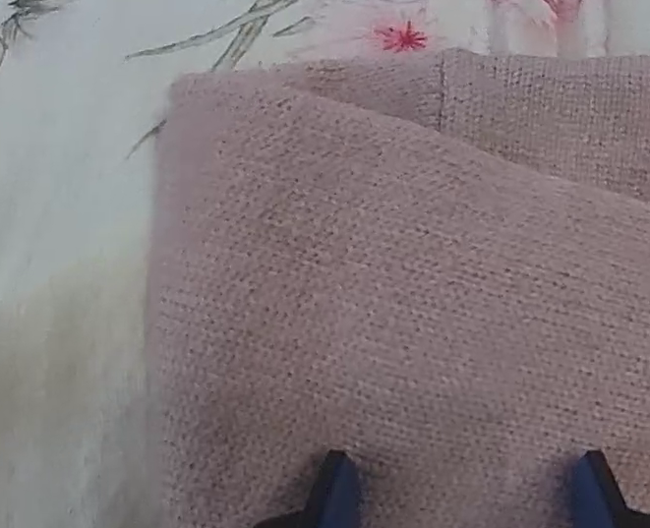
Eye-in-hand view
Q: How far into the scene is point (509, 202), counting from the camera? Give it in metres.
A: 0.13
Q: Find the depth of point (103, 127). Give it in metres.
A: 0.16
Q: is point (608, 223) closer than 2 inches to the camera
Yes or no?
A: No.
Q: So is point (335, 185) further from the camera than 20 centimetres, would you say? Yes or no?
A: No.
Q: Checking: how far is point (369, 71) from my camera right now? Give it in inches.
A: 6
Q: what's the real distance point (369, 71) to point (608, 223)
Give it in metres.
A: 0.07
